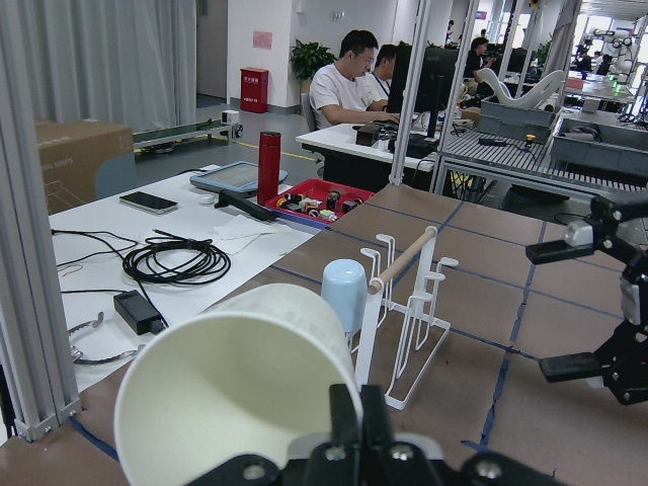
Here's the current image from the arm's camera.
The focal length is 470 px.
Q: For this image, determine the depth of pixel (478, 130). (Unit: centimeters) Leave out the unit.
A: 245.5
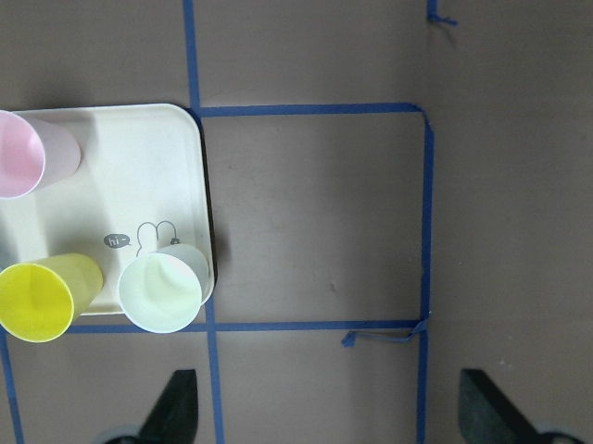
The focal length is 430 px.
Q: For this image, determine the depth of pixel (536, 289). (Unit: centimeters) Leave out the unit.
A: 47.6
